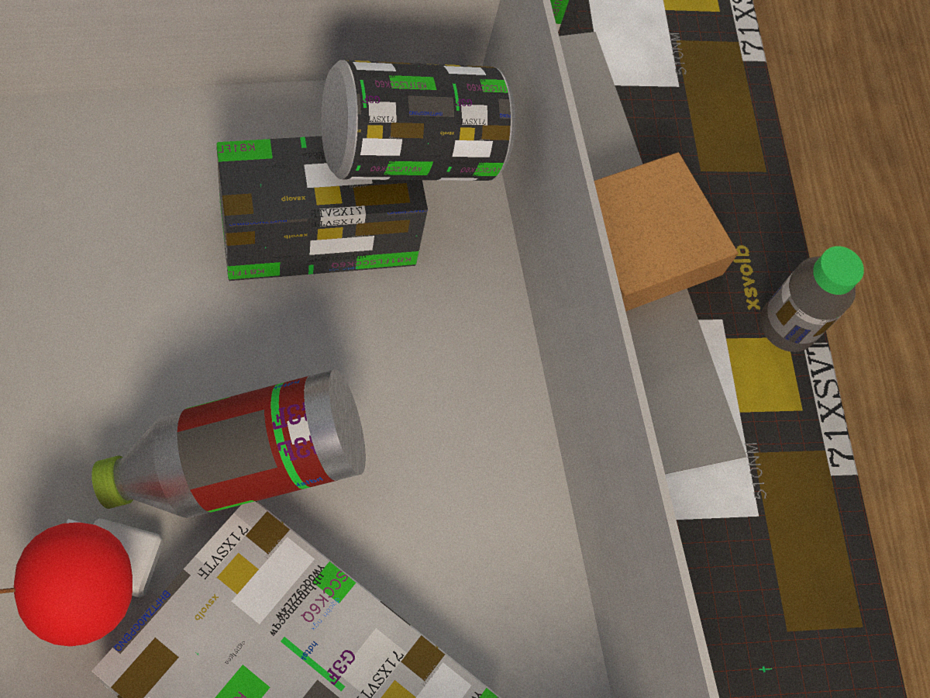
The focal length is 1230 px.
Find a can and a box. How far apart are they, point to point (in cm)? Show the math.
Can: at (416, 121), depth: about 75.7 cm
Box: at (311, 212), depth: about 79.2 cm
Offset across the image: about 8.7 cm
Depth offset = 79.2 - 75.7 = 3.5 cm
Straight-line distance = sqrt(offset across the image^2 + depth offset^2) = sqrt(8.7^2 + 3.5^2) = 9.4 cm
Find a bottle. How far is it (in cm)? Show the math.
Position in the image: (811, 299)
Edges: (791, 275), (835, 320)
Apparent span = sqrt((835 - 791)^2 + (320 - 275)^2) = 63 px
Actual span: about 4.3 cm
Depth = focal length * actual span / apparent span = 1230 * 4.3 / 63 = 84.0 cm
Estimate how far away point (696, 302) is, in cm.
90.1
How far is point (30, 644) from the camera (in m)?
0.731
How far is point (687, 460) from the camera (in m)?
0.847
